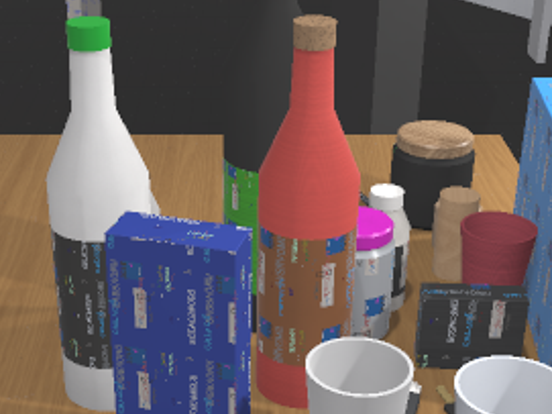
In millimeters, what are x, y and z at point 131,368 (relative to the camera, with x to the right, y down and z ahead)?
(-103, 115, 739)

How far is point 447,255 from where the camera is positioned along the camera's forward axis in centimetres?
101.7

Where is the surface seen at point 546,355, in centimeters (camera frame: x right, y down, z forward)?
(22.5, 12.4, 86.8)

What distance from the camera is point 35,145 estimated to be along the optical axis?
4.382ft

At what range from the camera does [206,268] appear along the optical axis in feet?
2.258

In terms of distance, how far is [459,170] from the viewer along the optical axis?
1100 mm

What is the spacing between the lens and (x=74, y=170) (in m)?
0.741

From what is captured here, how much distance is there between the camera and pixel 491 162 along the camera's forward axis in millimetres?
1309

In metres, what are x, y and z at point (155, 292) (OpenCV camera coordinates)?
(-0.082, 0.059, 0.707)

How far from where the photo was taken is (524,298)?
85.6cm

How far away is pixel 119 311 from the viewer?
722mm

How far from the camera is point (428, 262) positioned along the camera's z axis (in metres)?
1.062
